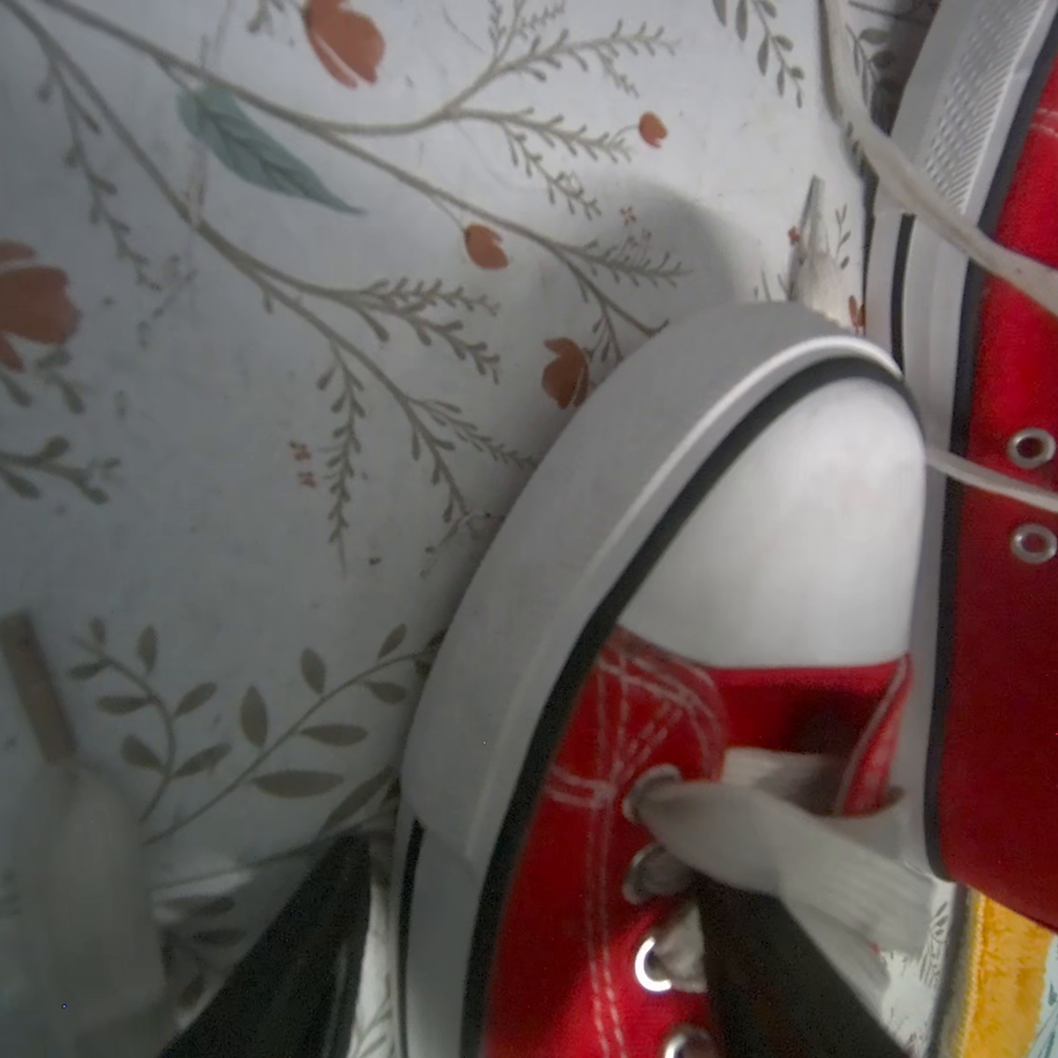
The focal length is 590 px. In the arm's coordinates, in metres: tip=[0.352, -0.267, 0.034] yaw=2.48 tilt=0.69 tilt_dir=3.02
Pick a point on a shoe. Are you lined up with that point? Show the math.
Shoe: at (670, 677)
Where the gripper would land, going straight down: (524, 865)
Gap right in the picture ≈ 0.009 m
Gap up in the picture ≈ 0.034 m
Picture right, in the arm's axes = (cos(yaw), sin(yaw)) = (cos(2.48), sin(2.48)) = (-0.789, 0.614)
Picture up, in the arm's axes = (-sin(yaw), cos(yaw)) = (-0.614, -0.789)
Move = gap right * picture right + gap up * picture up = 0.009 * (-0.789, 0.614) + 0.034 * (-0.614, -0.789) = (-0.028, -0.021) m
Goal = tip + move = (0.352, -0.267) + (-0.028, -0.021) = (0.324, -0.288) m
Length of the move = sqrt((-0.028)^2 + (-0.021)^2) = 0.035 m
Lined up (within 0.02 m)? 0.035 >= 0.02, so no
